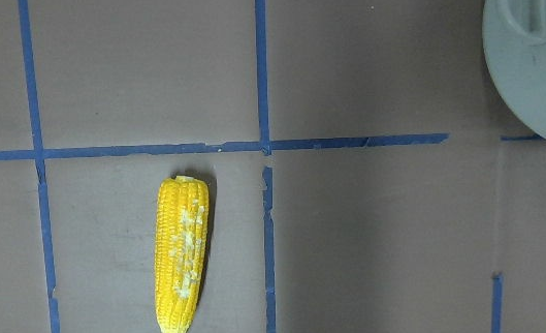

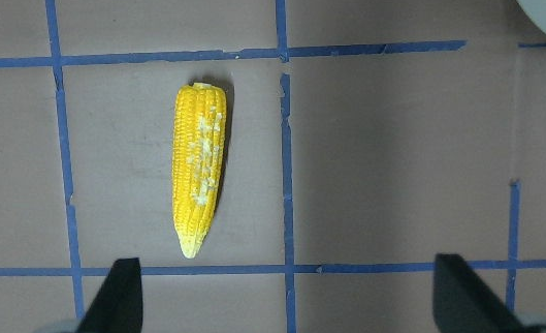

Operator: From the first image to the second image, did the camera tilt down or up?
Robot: Down.
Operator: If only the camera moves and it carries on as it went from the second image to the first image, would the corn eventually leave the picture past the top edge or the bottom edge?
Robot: The bottom edge.
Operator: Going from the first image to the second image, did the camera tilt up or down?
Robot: Down.
